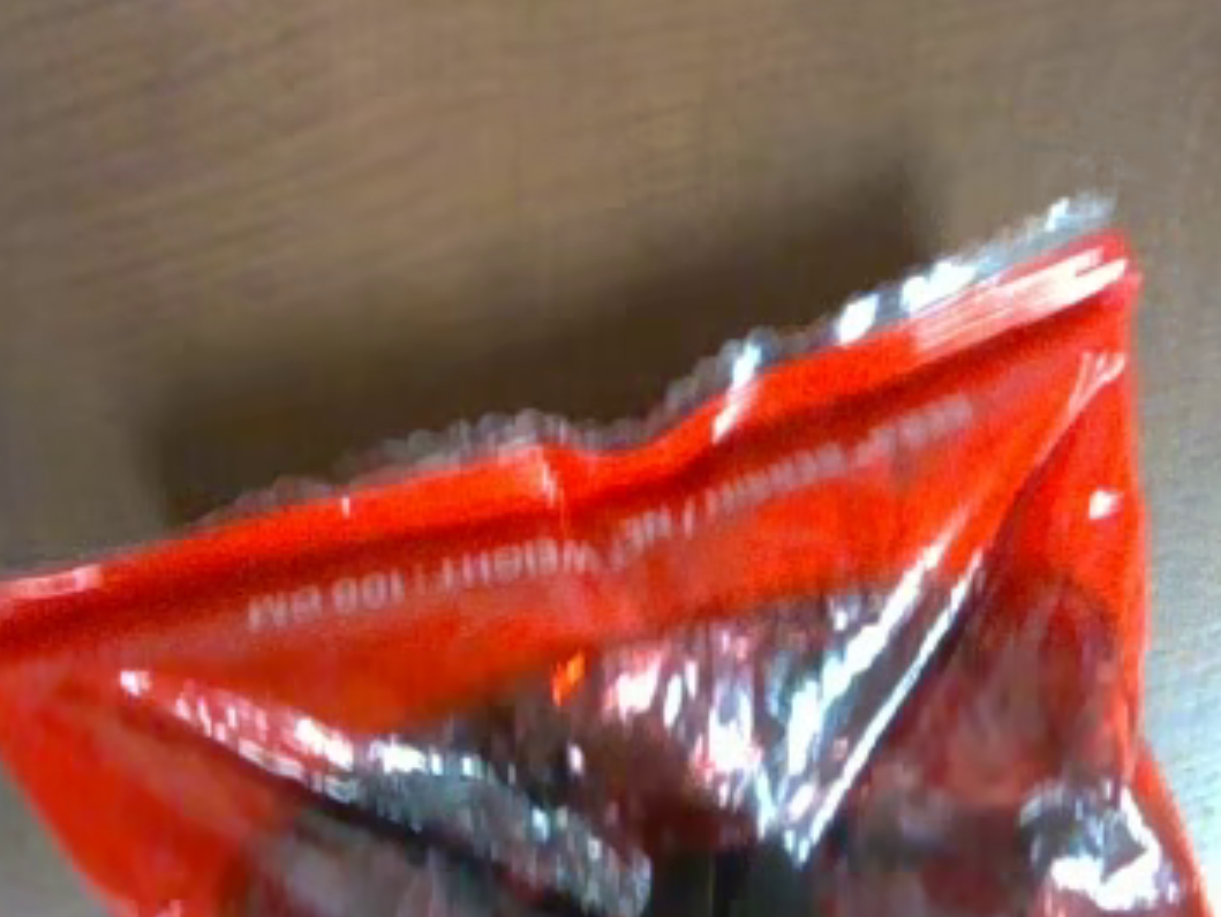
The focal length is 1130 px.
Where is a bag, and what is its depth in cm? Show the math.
Position in the image: (648, 693)
Edges: (48, 820), (1137, 662)
Size in the image = √((1137 - 48)² + (820 - 662)²) = 1100 px
Actual size ≈ 10.5 cm
Distance = focal length × actual size / size in the image = 1130 × 10.5 / 1100 = 10.8 cm
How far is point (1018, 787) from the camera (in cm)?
10.6
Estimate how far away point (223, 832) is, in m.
0.10
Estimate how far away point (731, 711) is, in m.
0.10
